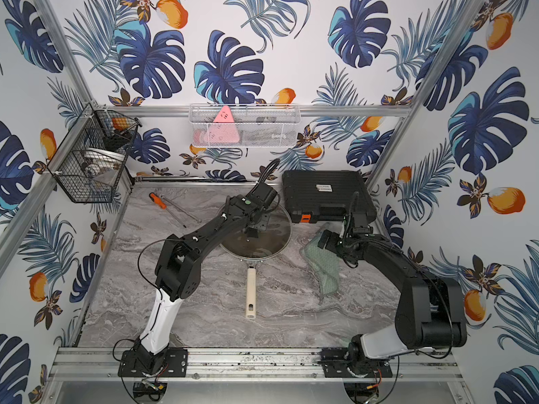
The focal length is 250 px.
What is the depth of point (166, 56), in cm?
81.0
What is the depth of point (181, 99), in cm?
92.8
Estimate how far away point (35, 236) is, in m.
0.700
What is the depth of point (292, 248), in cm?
101.5
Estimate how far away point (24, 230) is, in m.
0.613
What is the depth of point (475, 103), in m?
0.713
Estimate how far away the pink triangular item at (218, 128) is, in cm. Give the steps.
Edges: (218, 112), (218, 143)
Real size ~ 10.7 cm
Apparent size = 143 - 112 = 31 px
Distance from the camera = focal length * real size / apparent size = 250 * 10.7 / 31 = 86.3 cm
